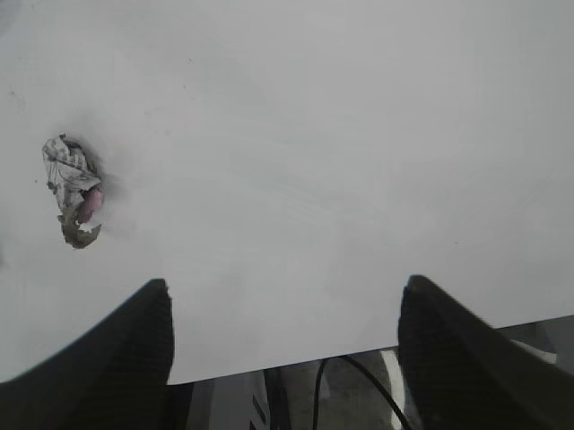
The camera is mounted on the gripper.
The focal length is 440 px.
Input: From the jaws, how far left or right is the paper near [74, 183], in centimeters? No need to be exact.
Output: 13 left
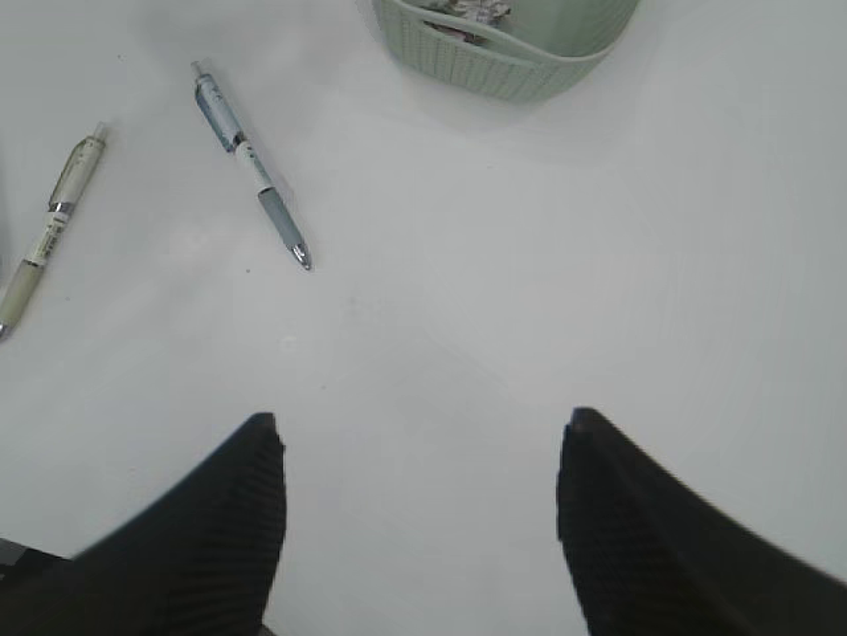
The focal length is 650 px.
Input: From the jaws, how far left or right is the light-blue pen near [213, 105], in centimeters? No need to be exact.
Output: 12 left
